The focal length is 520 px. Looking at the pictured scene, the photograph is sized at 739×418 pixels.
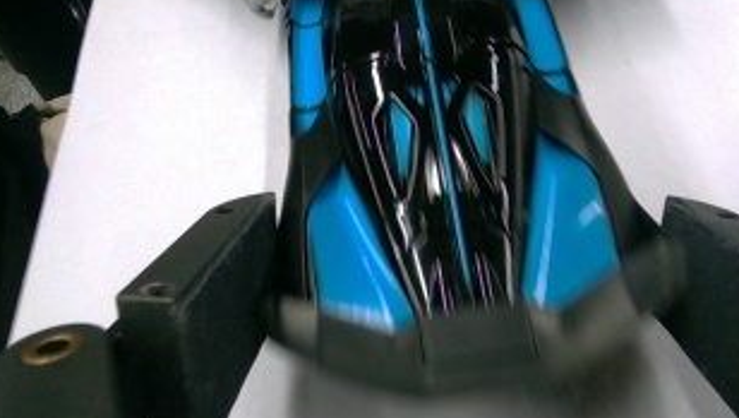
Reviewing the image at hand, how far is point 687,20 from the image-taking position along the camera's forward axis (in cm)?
13.8

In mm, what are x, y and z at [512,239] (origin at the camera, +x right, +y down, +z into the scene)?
(22, 5, 79)

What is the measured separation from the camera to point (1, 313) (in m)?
0.21

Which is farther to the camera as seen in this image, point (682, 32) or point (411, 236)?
point (682, 32)

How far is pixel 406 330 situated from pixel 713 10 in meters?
0.14

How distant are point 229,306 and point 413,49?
5.6cm

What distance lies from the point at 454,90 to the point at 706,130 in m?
0.07

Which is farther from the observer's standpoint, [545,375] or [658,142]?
[658,142]

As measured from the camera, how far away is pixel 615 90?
13.1 cm

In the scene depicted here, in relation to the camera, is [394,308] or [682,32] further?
[682,32]

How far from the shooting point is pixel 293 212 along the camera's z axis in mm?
88

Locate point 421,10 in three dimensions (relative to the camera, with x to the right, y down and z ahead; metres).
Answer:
(0.010, -0.038, 0.099)

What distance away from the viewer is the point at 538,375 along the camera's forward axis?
6.6 cm

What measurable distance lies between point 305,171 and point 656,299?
5.9 centimetres

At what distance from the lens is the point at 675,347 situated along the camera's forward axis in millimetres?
102

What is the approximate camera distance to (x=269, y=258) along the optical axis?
0.276ft

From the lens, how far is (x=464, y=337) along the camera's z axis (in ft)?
0.23

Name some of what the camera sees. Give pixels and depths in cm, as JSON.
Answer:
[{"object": "car", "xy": [447, 174], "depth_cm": 8.5}]
